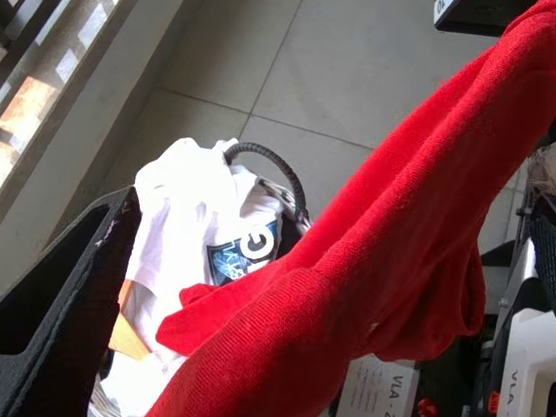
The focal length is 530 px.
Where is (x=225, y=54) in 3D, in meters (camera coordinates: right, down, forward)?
(-0.128, -0.375, 1.305)

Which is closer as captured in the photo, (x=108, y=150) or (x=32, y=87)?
(x=32, y=87)

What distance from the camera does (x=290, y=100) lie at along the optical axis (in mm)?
1243

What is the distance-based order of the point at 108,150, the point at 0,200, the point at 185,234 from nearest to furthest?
the point at 185,234 → the point at 0,200 → the point at 108,150

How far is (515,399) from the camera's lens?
473mm

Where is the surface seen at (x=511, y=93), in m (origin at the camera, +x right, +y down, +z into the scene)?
(0.052, -0.026, 0.117)

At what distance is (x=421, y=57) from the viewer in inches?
50.46

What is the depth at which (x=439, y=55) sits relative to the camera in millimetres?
1284

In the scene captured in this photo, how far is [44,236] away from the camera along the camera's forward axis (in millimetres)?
1016

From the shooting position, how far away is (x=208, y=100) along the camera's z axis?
1252 mm

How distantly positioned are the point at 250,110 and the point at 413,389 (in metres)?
0.746

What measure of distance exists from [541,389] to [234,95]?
96.2 cm

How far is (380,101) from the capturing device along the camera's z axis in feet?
4.051

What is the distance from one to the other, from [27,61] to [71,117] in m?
0.118

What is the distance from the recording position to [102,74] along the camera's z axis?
104.3cm

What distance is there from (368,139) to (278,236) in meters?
0.543

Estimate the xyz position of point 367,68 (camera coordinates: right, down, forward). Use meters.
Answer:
(0.217, -0.336, 1.275)

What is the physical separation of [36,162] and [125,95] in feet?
0.969

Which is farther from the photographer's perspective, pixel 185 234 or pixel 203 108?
pixel 203 108

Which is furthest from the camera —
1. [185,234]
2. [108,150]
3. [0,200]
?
[108,150]

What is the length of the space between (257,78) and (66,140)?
480 millimetres

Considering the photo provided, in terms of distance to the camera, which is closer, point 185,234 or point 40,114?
point 185,234

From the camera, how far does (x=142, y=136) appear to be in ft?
3.998
